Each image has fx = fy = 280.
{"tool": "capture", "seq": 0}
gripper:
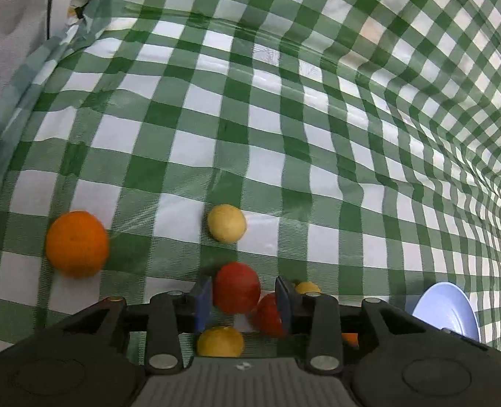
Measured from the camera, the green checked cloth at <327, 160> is 0.258 m away.
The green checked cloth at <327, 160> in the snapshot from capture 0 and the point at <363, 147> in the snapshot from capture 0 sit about 0.072 m from each other.
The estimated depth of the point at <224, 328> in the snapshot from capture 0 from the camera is 0.146 m.
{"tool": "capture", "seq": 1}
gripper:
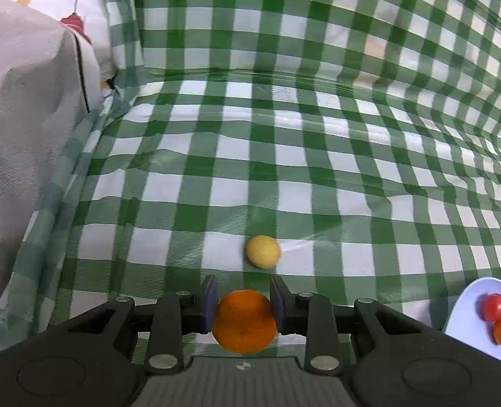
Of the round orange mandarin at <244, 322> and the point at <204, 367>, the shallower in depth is the point at <204, 367>.
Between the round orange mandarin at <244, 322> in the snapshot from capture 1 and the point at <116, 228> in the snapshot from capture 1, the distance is 0.141 m.
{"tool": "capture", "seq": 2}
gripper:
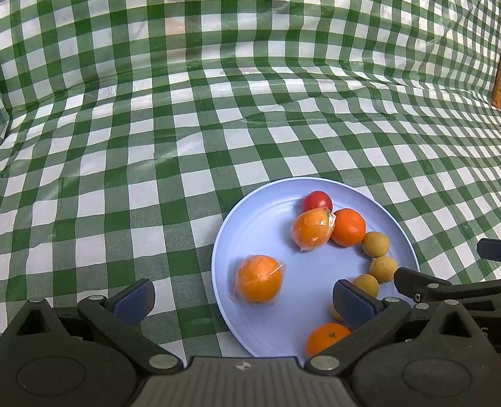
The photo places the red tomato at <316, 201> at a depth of 0.260 m.
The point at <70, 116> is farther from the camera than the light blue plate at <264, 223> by 0.075 m.
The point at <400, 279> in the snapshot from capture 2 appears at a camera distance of 0.161 m.
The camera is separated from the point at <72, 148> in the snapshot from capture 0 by 0.164 m.
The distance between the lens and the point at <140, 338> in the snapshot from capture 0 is 0.135 m.
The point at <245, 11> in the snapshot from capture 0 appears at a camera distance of 0.272 m.
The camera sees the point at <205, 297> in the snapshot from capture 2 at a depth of 0.222 m.
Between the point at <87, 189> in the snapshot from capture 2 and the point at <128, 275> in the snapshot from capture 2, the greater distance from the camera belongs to the point at <87, 189> in the snapshot from capture 2.
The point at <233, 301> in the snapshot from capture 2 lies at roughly 0.211 m from the camera.
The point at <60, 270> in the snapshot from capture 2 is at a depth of 0.213 m.
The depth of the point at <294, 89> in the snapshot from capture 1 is 0.355 m.
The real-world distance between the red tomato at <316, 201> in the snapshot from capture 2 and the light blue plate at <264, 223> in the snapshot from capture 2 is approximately 0.055 m.
